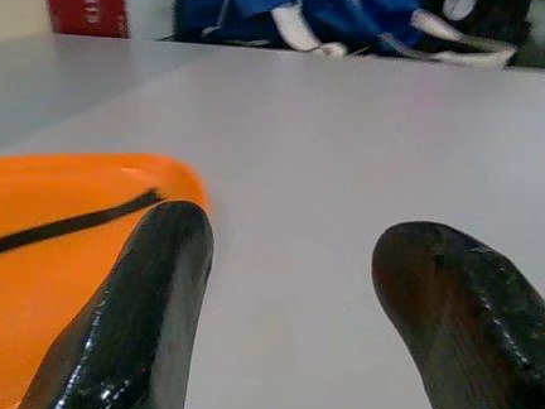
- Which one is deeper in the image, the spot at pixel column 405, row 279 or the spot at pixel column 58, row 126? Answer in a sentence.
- Depth comparison of the spot at pixel column 58, row 126 and the spot at pixel column 405, row 279: the farther is the spot at pixel column 58, row 126.
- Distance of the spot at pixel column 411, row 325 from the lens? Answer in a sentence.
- From where the picture was taken, the spot at pixel column 411, row 325 is about 9.2 cm away.
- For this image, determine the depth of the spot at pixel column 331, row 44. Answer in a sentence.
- From where the picture was taken, the spot at pixel column 331, row 44 is about 73.1 cm away.
